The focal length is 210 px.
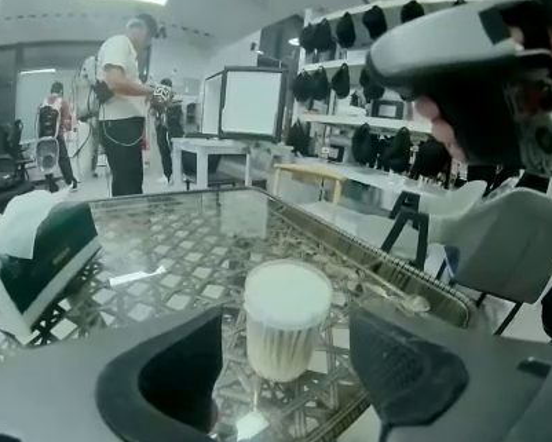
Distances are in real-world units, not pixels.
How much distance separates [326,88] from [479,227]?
1369 millimetres

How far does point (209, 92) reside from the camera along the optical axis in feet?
4.524

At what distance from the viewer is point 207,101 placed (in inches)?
55.83

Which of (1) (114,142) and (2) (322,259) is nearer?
(2) (322,259)

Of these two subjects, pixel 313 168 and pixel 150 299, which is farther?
pixel 313 168

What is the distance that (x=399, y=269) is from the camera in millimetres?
287

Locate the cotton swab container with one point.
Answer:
[287,327]

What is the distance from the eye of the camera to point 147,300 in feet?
0.708

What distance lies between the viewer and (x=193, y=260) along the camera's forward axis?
0.977 ft

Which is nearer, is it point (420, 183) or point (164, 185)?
point (420, 183)

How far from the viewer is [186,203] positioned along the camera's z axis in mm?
487

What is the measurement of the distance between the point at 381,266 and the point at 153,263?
34.4 centimetres

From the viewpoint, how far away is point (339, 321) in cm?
21.8

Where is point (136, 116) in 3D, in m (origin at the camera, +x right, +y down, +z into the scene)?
(-0.937, -0.685, 1.159)

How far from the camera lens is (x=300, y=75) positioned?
1.461 m

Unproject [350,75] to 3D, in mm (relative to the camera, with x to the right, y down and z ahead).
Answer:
(553, -1104, 1308)

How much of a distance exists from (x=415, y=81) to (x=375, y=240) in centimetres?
101.5

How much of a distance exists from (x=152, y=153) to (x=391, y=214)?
3.930 metres
